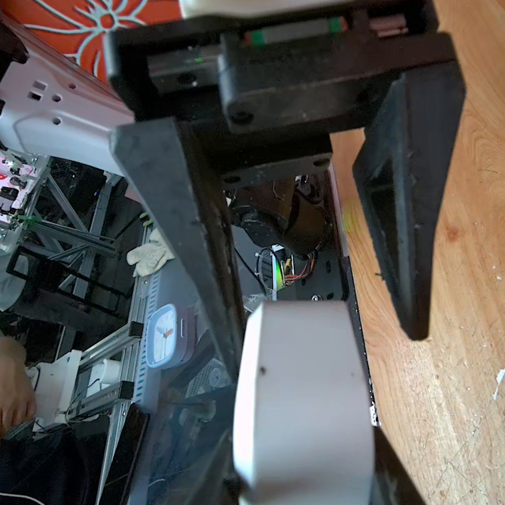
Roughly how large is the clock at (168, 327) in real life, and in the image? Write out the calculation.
True size ≈ 9.7 cm
Opposite edges: (168, 304), (170, 367)
Apparent size = sqrt((170 - 168)^2 + (367 - 304)^2) = 63 px
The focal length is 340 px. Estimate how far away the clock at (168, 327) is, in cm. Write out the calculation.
Depth = focal length * true size / apparent size = 340 * 9.7 / 63 = 52.3 cm
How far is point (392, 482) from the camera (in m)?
0.072
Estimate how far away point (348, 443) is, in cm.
7.4
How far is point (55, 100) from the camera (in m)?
0.261
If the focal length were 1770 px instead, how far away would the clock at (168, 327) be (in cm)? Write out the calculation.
Depth = focal length * true size / apparent size = 1770 * 9.7 / 63 = 272.5 cm
